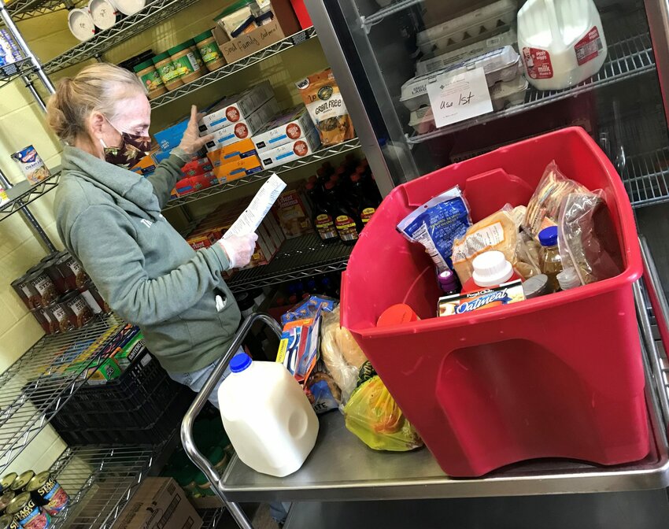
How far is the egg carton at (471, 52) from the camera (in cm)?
160.6
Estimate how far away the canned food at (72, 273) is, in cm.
225.8
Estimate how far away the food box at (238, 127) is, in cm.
202.1
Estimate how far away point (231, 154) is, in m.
2.039
